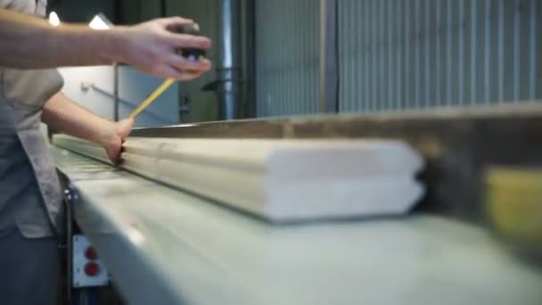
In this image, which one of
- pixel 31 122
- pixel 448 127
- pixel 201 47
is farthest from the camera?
pixel 31 122

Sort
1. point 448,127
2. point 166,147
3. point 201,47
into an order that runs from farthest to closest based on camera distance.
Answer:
point 166,147, point 201,47, point 448,127

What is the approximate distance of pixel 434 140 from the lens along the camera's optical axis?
1.71 feet

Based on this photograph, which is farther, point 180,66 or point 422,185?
point 180,66

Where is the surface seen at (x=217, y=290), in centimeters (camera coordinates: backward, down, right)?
(-35, 9, -3)

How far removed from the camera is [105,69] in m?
3.24

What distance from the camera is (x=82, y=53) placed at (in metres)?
0.84

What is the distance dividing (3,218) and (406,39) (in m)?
1.64

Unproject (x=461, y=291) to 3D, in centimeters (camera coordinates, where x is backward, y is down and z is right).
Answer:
(-33, 8, 12)

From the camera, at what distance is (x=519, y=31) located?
1.65 m

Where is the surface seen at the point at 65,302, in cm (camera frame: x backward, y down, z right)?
(-182, 50, -69)

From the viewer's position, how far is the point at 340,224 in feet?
1.70

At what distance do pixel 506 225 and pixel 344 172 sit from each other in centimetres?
15

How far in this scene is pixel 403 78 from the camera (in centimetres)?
223

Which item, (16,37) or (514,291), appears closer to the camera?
(514,291)

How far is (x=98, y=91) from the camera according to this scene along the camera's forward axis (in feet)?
10.6

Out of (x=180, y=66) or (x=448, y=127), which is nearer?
(x=448, y=127)

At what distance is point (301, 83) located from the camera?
129 inches

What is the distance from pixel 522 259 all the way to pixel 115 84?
2.85 m

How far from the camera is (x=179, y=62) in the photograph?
0.81 m

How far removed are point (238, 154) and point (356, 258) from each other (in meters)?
0.25

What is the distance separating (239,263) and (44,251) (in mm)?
1007

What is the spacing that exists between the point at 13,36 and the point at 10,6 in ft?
1.16
